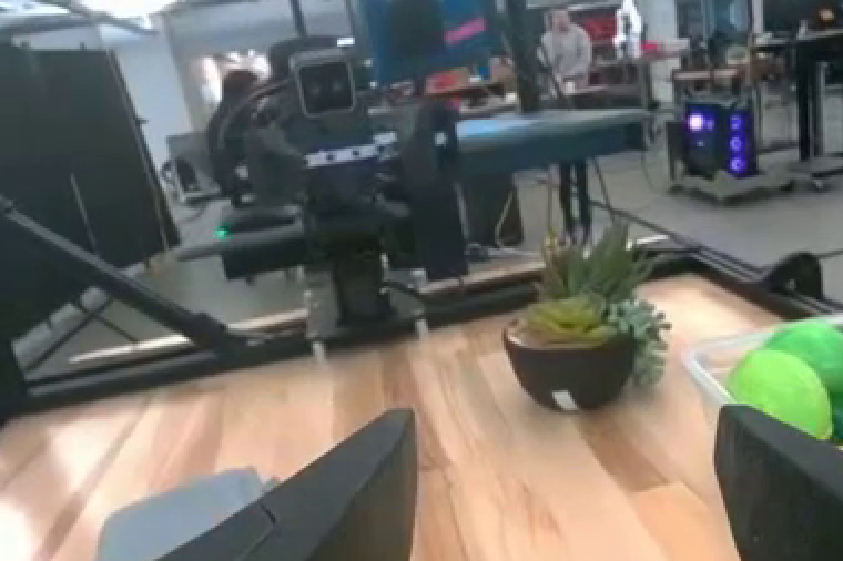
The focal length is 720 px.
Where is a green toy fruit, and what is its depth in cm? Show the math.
Pixel: (775, 384)
Opposite edges: (737, 366), (830, 408)
Span in the image = √((830 - 737)² + (408 - 366)²) = 102 px
Actual span ≈ 5.1 cm
Distance from the camera = focal length · actual span / span in the image = 720 · 5.1 / 102 = 36.0 cm
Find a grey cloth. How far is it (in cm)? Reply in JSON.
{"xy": [165, 519], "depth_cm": 43.5}
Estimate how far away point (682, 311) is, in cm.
70.1
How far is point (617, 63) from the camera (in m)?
5.067
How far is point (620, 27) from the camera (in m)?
5.014
